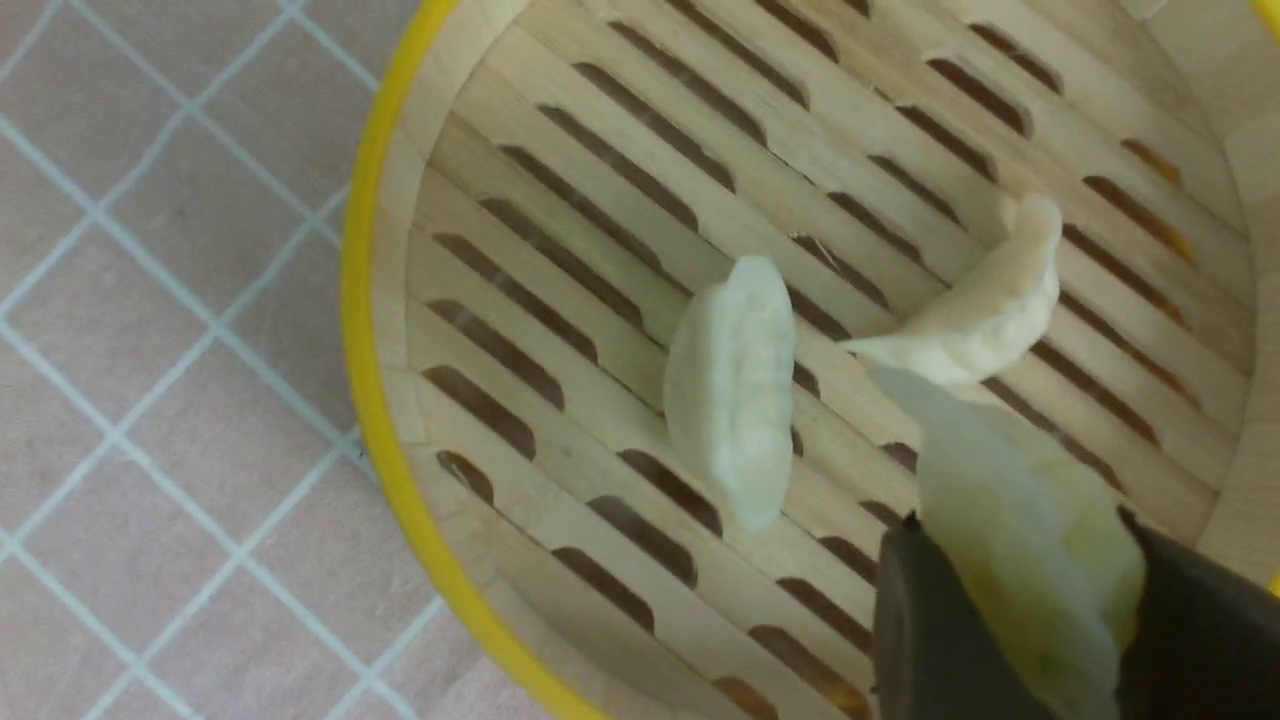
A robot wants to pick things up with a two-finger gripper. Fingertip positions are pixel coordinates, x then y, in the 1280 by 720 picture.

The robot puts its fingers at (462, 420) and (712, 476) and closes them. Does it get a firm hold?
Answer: No

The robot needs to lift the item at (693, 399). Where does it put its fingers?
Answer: [[623, 393], [835, 399]]

